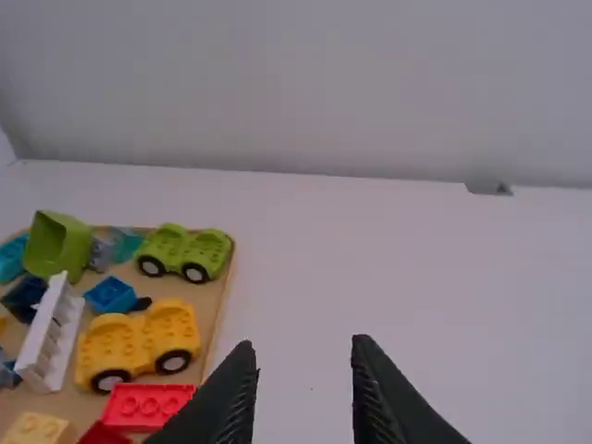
[INFO] pixel (x=315, y=419) z-depth: 11.0 inches
[INFO] foreground pick, pixel (x=394, y=211) vs pixel (x=493, y=406): pixel (x=493, y=406)
[INFO] range to pixel (x=328, y=29): 18.5 inches
[INFO] d(pixel (x=315, y=419), pixel (x=409, y=406)): 9.8 inches
[INFO] pixel (x=487, y=362) depth (from camera): 12.6 inches
[INFO] pixel (x=449, y=160) depth (from camera): 22.5 inches
[INFO] measured depth of pixel (x=409, y=406): 2.4 inches
[INFO] spatial distance pixel (x=487, y=362) to pixel (x=394, y=211): 9.0 inches
